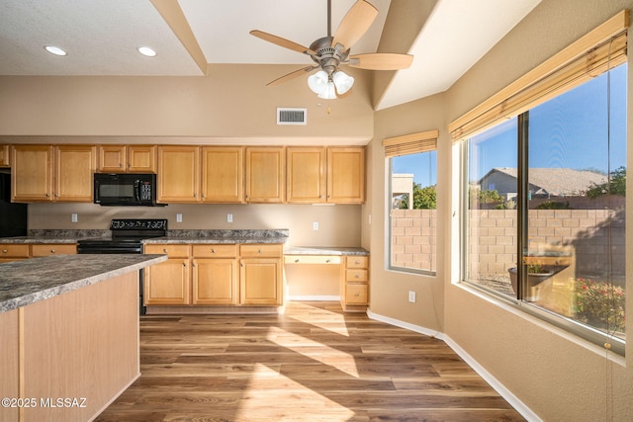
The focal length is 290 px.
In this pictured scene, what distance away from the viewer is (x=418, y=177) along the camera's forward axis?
3246 mm

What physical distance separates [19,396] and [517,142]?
310 centimetres

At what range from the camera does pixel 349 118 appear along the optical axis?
11.4 ft

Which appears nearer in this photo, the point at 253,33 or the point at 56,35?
the point at 253,33

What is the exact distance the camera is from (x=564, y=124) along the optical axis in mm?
1688

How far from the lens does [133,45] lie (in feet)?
8.99

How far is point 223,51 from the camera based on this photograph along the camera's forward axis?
10.8ft

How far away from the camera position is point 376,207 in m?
3.47

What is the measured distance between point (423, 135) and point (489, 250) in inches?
51.5

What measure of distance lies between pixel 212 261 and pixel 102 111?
2190mm

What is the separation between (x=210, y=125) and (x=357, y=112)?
5.78ft

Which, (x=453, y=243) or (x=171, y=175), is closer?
(x=453, y=243)

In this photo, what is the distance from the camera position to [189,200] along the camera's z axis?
12.4ft

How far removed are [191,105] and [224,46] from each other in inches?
30.3

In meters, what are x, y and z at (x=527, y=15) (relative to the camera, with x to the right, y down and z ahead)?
(1.29, -1.20, 1.78)

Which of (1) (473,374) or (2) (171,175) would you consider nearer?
(1) (473,374)

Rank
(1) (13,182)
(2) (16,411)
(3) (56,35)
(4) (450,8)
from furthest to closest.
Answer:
(1) (13,182) > (3) (56,35) > (4) (450,8) > (2) (16,411)

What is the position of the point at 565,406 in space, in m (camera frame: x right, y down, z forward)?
(1.30, 1.03, 1.53)

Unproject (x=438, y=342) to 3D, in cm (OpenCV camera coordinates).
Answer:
(118, 127, 282)

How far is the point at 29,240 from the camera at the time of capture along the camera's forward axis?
3498 mm

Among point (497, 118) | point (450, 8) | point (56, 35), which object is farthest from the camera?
point (56, 35)

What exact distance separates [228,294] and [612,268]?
340 centimetres

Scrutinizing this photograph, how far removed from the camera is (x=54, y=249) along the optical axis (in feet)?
11.6
